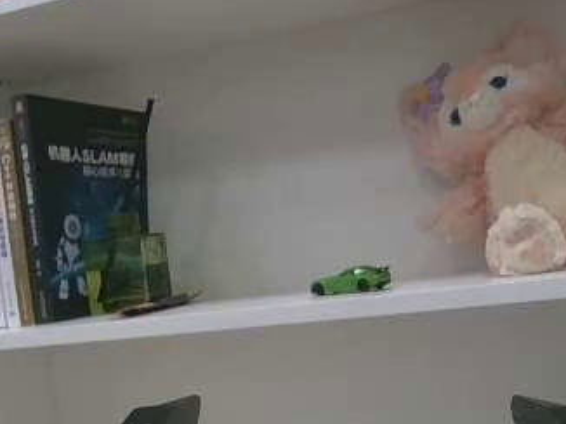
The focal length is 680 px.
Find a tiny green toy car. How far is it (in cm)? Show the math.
Location: (349, 278)
Endpoints: (310, 284), (392, 276)
Apparent span = sqrt((392 - 310)**2 + (284 - 276)**2) = 82 px
Physical span ~ 8.1 cm
Distance = focal length * physical span / apparent span = 680 * 8.1 / 82 = 67.2 cm
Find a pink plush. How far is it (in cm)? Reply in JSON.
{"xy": [537, 167], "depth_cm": 67.6}
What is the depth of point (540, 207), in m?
0.66
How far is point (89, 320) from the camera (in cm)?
73.3
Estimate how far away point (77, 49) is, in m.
0.84
